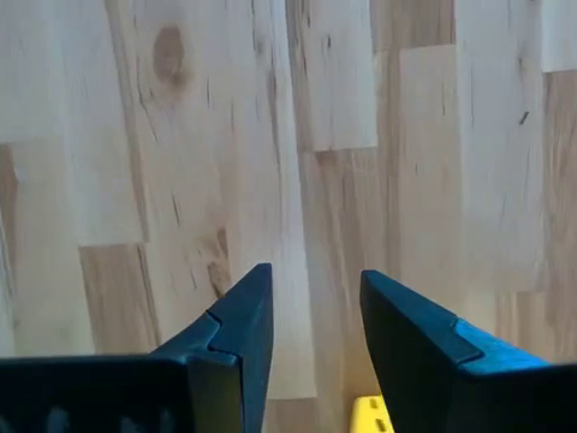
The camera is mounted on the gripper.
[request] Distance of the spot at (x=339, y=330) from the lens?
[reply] 22.5cm
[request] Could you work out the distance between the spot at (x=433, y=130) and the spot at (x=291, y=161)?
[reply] 7.8cm
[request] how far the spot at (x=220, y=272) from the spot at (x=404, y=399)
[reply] 16.0cm
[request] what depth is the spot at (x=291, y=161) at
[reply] 21.5cm
